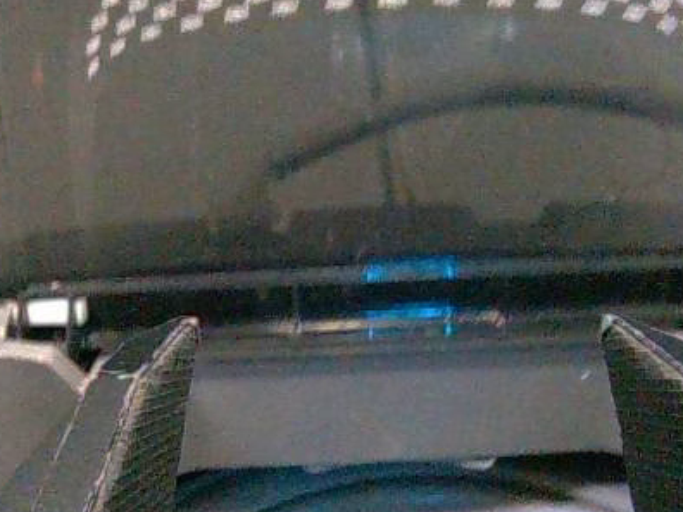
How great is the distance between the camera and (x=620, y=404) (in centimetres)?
10.7

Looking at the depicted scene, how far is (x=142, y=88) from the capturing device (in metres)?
0.312

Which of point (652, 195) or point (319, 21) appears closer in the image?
point (319, 21)

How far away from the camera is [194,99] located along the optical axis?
31.6 centimetres

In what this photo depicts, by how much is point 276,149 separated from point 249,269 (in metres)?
0.059

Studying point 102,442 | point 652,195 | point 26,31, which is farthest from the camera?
point 652,195

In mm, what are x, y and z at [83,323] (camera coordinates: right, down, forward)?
(-122, 32, 327)

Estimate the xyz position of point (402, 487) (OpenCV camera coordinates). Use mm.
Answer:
(38, 144, 439)

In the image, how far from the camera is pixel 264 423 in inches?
13.65

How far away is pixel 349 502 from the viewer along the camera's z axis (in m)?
0.437

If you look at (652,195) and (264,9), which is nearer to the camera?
(264,9)

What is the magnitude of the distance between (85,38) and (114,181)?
0.065 metres

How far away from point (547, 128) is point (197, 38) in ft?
0.547

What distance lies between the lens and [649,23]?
31.6 cm

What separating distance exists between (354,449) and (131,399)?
0.290 metres

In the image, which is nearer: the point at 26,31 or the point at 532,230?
the point at 26,31

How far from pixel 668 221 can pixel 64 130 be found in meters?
0.293

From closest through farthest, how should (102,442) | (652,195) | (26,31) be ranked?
1. (102,442)
2. (26,31)
3. (652,195)

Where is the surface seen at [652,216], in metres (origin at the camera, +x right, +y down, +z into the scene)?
(0.153, -0.020, 0.353)

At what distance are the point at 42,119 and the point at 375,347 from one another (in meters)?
0.185

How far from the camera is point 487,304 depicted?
33.3 centimetres

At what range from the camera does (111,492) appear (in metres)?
0.072

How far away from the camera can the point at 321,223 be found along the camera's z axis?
1.129 ft
